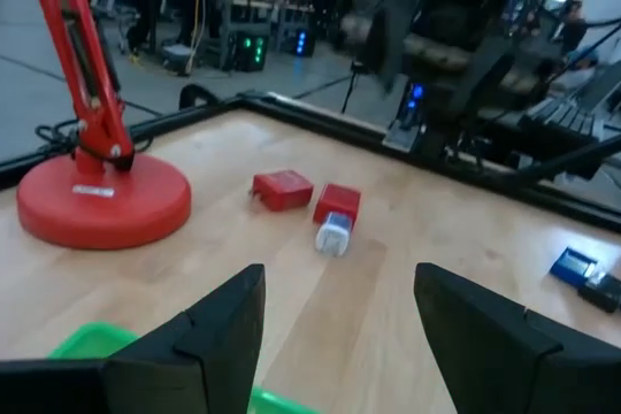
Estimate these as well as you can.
Seen by the camera, which item is not farther left, the blue block at column 573, row 268 or the red plug block at column 282, row 189?
=> The blue block
Keeping the red plug block at column 282, row 189 visible while masking the blue block at column 573, row 268, from which side of the image should a card slide in: right or left?
=> Right
Would the part of the green tray at column 100, row 338 be in the half of this photo touching the neighbouring image if the neighbour went on the right?
=> No
